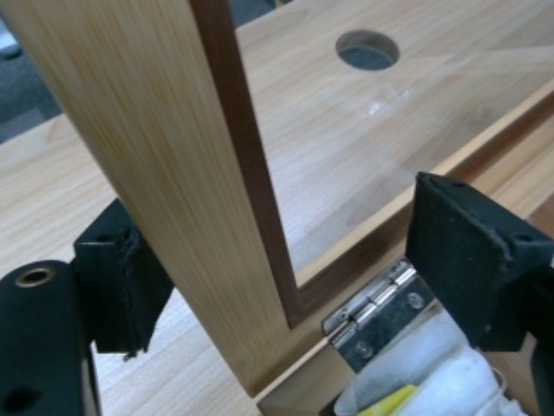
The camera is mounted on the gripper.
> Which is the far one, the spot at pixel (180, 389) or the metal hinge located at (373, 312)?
the spot at pixel (180, 389)
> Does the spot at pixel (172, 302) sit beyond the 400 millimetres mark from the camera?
no
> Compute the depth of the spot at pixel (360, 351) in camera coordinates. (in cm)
11.2 centimetres
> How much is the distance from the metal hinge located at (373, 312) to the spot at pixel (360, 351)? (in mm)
12 millimetres
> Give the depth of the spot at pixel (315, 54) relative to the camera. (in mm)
291 millimetres
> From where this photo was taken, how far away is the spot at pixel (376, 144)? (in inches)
9.7 inches
